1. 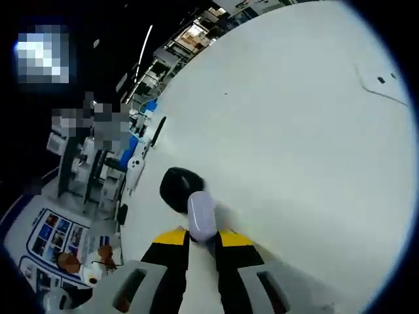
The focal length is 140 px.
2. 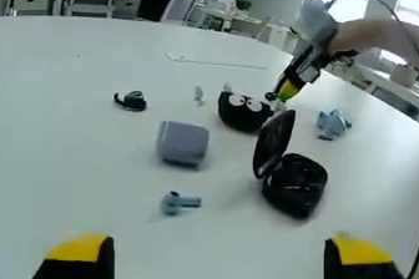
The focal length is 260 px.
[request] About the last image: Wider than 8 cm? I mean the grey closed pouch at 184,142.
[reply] Nope
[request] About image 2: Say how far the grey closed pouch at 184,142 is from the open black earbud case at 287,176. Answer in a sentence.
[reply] From the grey closed pouch at 184,142 to the open black earbud case at 287,176 it is 10 cm.
